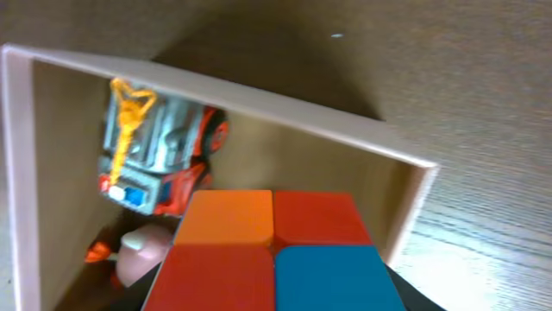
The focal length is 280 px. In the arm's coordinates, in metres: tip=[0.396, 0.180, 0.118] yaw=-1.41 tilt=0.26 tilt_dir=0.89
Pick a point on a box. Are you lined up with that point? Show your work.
Box: at (304, 146)
Going straight down, the gripper lands at: (303, 163)
Error right in the image ≈ 0.000 m
Error up in the image ≈ 0.013 m
Image right, in the arm's axes = (cos(yaw), sin(yaw)) = (cos(-1.41), sin(-1.41)) = (0.160, -0.987)
Image up, in the arm's axes = (-sin(yaw), cos(yaw)) = (0.987, 0.160)
Move = error right × image right + error up × image up = 0.000 × (0.160, -0.987) + 0.013 × (0.987, 0.160) = (0.013, 0.002) m
Target = tip + move = (0.396, 0.180) + (0.013, 0.002) = (0.409, 0.182) m
Length of the move = √(0.013² + 0.002²) = 0.013 m
Lined up (within 0.02 m)? 0.013 < 0.02, so yes
